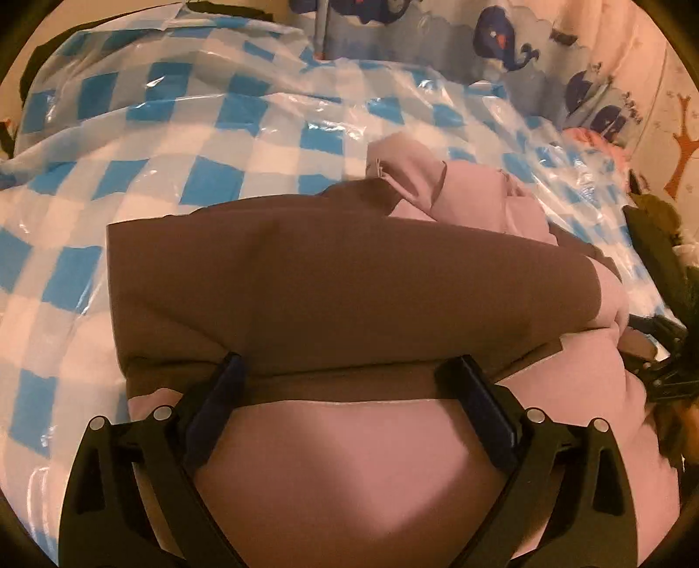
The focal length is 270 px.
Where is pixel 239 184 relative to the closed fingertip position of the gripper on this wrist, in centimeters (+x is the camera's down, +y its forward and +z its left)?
(-13.0, 9.8, 10.2)

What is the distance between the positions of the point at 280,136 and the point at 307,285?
0.883 feet

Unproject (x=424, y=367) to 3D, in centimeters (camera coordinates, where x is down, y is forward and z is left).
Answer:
(3.5, 10.7, -3.3)

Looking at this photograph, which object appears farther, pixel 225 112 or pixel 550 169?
pixel 550 169

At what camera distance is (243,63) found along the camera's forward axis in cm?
24.6

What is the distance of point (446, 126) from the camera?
1.256 ft

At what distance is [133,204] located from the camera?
168mm

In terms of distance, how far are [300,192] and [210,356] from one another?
0.611ft

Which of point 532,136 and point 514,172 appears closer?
point 514,172

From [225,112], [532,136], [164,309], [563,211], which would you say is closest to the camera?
[164,309]

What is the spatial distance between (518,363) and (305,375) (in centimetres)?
10.5

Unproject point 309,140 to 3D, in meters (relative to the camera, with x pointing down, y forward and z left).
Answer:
(-0.180, 0.302, 0.047)

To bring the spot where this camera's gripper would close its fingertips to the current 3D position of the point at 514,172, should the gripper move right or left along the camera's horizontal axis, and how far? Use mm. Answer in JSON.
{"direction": "right", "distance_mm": 292}

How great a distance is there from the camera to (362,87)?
1.170 feet

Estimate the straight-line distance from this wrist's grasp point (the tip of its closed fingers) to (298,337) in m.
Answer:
0.04

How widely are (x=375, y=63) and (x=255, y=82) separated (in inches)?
9.15

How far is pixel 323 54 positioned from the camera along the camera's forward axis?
1.731 ft

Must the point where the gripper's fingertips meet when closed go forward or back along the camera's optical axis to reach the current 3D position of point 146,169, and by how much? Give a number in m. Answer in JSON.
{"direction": "forward", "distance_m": 0.057}

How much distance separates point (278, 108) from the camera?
28.6 cm

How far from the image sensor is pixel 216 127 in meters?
0.24

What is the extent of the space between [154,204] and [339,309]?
197 mm

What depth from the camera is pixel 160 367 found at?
0.09 metres

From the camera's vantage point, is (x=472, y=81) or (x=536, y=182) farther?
(x=472, y=81)

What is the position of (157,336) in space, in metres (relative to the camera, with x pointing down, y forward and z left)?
(0.020, 0.086, 0.075)

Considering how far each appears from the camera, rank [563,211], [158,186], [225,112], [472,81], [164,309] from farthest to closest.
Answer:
[472,81], [563,211], [225,112], [158,186], [164,309]

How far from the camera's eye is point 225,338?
0.10 meters

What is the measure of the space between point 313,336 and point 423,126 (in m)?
0.42
